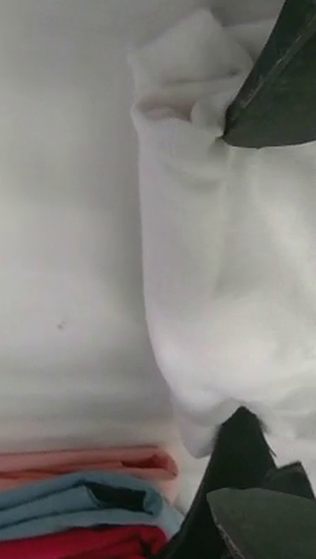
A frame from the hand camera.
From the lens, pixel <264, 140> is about 14.5 cm away.
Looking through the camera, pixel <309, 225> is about 19.0 cm away.
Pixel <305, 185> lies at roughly 17.6 cm from the camera.
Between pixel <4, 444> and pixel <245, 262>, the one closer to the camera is pixel <245, 262>.
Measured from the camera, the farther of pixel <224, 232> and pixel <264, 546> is pixel <224, 232>.
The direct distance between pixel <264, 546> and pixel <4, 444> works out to 27.4 cm.
